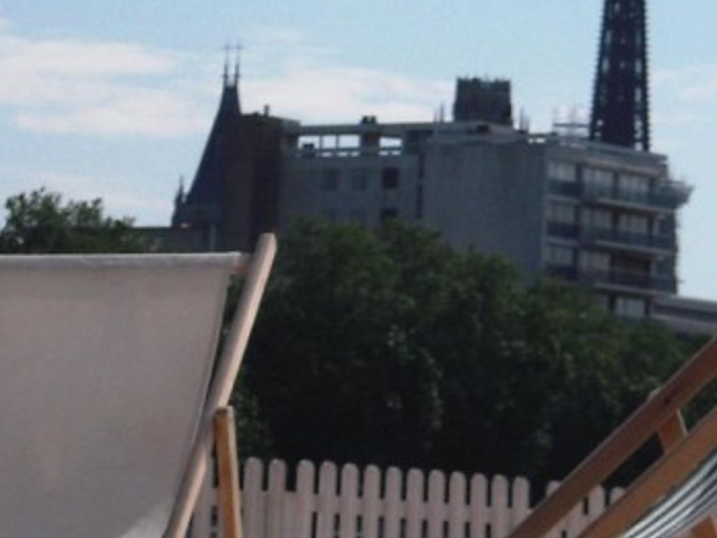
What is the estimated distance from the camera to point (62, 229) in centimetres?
5040

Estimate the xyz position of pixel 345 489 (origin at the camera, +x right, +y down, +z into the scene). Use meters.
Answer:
(-0.06, 0.99, 12.87)

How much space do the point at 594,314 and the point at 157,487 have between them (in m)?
55.9

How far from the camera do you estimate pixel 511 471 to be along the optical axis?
54.4 metres

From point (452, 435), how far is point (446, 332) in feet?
8.45

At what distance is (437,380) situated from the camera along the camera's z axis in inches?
2151

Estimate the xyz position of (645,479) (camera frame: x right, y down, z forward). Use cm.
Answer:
(83, 61, 830)

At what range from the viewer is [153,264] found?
28.5ft

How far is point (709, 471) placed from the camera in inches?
348

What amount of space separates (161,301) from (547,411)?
156ft

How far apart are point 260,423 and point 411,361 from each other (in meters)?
7.97

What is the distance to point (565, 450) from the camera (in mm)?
55558

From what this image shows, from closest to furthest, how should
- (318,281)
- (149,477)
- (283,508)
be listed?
(149,477) < (283,508) < (318,281)

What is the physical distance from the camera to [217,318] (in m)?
8.63

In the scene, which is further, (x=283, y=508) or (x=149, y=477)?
(x=283, y=508)

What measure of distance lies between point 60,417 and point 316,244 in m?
49.5

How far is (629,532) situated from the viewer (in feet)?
27.6

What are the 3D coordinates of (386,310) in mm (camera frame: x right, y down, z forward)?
(534, 790, 55026)

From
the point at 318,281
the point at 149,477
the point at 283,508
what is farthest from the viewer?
the point at 318,281

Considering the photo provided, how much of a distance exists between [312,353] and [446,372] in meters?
3.05

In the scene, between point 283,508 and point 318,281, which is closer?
point 283,508

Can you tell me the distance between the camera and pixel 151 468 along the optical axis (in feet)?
27.5
